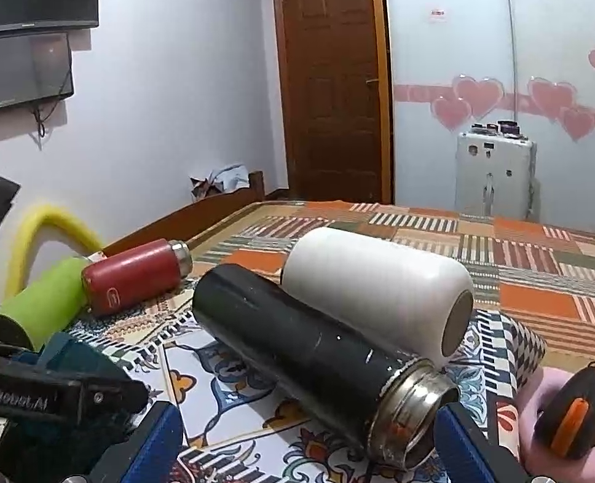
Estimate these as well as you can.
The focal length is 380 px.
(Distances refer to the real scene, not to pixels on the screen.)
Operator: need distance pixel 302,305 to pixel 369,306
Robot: About 4.3 cm, straight-line.
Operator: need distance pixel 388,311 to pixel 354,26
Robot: About 283.4 cm, straight-line.
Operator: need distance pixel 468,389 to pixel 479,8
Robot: About 217.7 cm, straight-line.
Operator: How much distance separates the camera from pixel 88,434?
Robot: 16.1 cm, roughly.
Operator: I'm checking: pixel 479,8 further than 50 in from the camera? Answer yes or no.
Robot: Yes.
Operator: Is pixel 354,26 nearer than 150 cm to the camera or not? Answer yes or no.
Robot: No.
